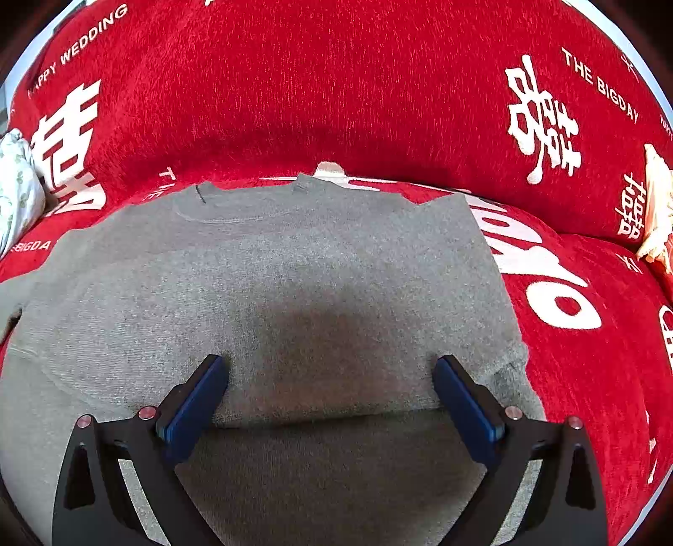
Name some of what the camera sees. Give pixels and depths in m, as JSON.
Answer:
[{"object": "grey sweater", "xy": [269, 294], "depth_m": 0.148}]

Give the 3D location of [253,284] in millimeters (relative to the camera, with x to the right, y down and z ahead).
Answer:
(-47, -1, 154)

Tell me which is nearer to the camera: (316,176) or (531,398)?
(531,398)

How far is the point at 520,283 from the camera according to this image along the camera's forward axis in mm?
175

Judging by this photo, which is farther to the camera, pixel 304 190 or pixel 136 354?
pixel 304 190

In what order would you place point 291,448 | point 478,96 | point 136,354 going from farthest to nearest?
point 478,96, point 136,354, point 291,448

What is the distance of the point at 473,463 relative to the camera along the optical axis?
0.08 meters

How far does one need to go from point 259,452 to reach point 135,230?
23.9 centimetres

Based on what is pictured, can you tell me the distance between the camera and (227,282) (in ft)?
0.51

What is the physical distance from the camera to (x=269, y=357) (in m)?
0.12

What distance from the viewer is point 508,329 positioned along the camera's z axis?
0.11 m

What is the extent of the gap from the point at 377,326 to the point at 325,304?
0.104 feet

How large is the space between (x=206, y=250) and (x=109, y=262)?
0.10 m

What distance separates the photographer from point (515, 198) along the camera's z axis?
295 mm

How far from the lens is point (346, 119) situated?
0.24 m

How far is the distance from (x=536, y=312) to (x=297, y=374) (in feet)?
0.59

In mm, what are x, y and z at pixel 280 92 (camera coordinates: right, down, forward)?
(-56, -219, 227)

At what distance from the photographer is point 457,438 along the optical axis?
9.0 centimetres
